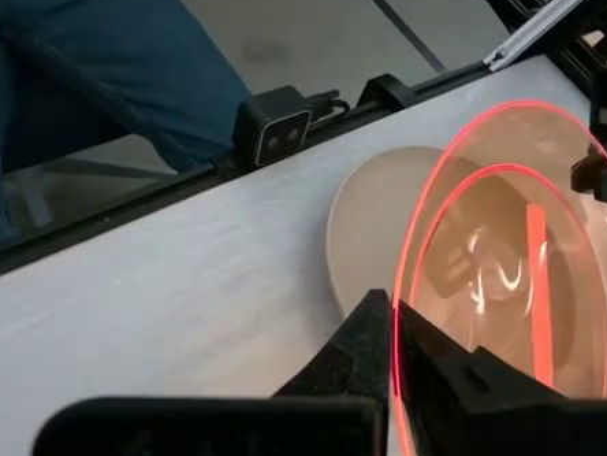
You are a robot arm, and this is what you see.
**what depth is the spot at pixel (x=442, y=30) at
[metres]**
1.954

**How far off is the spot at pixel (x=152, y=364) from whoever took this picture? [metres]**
0.240

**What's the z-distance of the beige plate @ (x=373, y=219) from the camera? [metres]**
0.310

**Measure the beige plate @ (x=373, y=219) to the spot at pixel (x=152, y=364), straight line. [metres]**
0.166

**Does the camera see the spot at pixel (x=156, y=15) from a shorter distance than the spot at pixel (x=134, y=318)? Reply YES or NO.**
NO

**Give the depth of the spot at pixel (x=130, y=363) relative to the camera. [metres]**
0.237

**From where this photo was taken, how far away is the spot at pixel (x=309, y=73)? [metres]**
1.563

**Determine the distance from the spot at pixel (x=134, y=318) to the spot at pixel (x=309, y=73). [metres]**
1.446

